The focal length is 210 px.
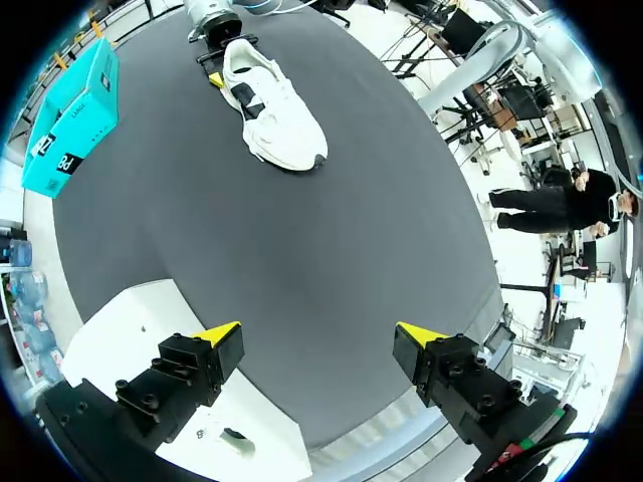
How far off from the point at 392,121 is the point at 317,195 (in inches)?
10.43

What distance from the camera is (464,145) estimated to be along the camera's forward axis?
151.0 centimetres

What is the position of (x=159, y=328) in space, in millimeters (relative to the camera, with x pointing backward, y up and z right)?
(-175, -94, -181)

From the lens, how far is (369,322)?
366 mm

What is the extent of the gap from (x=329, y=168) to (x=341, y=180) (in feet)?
0.10

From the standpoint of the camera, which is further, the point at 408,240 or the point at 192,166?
the point at 408,240

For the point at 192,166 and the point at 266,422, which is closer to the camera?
the point at 266,422

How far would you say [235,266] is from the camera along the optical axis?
31.4cm

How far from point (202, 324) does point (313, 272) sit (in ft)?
0.69

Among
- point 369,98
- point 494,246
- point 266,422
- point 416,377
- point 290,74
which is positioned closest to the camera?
point 416,377

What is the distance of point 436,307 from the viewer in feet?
1.34

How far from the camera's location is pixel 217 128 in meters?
0.31

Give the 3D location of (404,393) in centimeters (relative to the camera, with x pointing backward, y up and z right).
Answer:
(-38.5, -34.9, 20.0)

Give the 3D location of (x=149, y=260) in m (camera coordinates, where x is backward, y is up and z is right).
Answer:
(-0.275, -0.025, -0.290)

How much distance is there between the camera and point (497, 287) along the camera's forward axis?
1.586 ft

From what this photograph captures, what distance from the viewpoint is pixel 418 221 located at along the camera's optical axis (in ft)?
1.32

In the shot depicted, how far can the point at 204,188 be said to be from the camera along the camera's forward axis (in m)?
0.30

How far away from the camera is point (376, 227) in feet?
1.23

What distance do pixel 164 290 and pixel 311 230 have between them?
0.25 m

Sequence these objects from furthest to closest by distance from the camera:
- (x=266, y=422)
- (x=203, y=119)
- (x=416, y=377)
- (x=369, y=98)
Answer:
(x=369, y=98)
(x=203, y=119)
(x=266, y=422)
(x=416, y=377)

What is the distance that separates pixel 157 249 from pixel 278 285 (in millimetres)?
221

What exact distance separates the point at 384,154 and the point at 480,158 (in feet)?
6.60

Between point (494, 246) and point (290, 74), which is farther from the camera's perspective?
point (494, 246)
